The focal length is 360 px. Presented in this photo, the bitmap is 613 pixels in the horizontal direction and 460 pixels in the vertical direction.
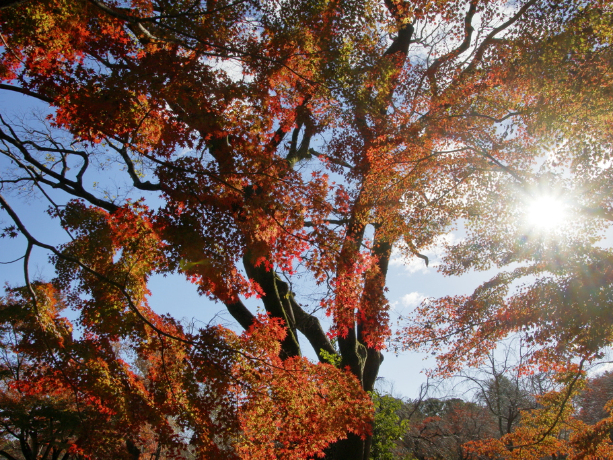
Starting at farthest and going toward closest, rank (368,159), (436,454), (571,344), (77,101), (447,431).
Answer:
(447,431) → (436,454) → (368,159) → (571,344) → (77,101)

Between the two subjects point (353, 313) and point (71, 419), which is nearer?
point (353, 313)

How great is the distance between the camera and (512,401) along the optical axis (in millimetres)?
13569

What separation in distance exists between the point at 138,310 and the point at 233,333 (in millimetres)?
1386

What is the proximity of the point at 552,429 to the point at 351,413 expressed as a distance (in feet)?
22.9

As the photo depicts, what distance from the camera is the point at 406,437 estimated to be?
1352 cm

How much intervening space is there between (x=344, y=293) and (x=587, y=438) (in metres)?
7.56

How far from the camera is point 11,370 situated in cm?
1184

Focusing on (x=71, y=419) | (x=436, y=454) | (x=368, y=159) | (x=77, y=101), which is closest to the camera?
(x=77, y=101)

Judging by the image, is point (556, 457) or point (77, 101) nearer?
point (77, 101)

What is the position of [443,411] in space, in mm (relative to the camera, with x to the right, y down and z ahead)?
(7080, 9402, 18499)

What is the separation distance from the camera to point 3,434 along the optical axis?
11.5 metres

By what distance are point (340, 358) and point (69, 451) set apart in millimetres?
8240

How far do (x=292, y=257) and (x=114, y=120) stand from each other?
3.19 m

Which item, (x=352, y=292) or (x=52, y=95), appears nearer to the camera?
(x=52, y=95)

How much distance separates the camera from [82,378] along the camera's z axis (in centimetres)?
609

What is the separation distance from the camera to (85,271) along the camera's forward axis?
5.52 metres

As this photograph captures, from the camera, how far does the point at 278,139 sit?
23.1 ft

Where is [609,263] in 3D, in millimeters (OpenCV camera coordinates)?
(4995, 554, 5817)

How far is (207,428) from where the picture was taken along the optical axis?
4973 millimetres

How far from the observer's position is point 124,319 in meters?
5.47

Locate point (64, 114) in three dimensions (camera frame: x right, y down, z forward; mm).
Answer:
(-3347, -1593, 5091)

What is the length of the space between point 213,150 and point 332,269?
269cm
